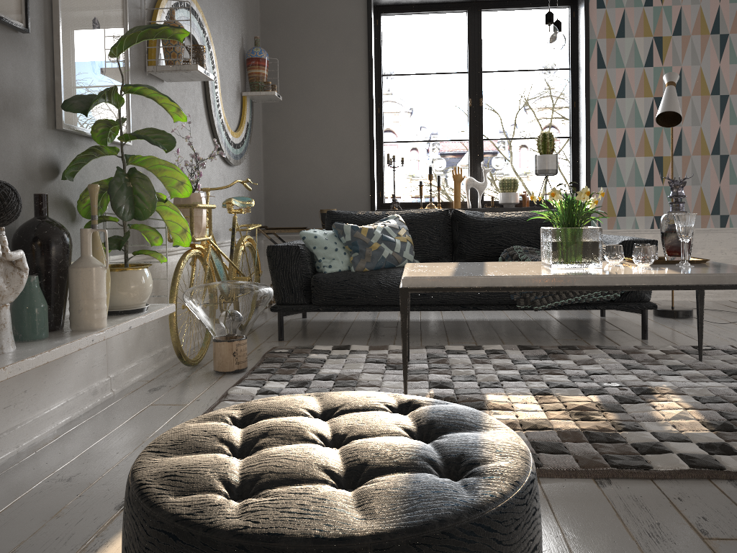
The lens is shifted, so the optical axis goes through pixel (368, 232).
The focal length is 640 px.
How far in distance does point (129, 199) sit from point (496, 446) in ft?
5.69

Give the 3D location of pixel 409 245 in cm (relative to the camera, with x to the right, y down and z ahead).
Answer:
(26, 8, 415)

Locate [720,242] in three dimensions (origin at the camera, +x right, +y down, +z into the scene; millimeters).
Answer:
(2897, 77, 5236)

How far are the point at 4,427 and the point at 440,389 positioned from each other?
1.59m

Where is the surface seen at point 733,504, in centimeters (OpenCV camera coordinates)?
(93, 69, 162)

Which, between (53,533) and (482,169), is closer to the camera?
(53,533)

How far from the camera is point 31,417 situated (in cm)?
219

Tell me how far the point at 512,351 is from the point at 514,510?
2487 mm

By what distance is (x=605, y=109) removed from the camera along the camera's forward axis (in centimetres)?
528

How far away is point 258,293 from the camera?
2991mm

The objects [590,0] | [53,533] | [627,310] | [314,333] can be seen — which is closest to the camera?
[53,533]

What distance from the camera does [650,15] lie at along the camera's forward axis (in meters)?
5.23

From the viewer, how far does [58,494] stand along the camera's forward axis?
5.76 ft

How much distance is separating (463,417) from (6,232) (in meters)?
1.64

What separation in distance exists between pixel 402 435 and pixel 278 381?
5.73 ft

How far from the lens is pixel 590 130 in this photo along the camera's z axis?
530 cm

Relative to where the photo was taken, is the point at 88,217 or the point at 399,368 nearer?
the point at 88,217

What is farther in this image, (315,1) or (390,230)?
(315,1)

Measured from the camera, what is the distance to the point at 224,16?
14.7 ft

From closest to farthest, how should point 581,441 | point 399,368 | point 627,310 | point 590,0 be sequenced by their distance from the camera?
point 581,441 < point 399,368 < point 627,310 < point 590,0

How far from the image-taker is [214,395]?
2.70m

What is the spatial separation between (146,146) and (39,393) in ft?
4.46

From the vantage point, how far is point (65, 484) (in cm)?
182
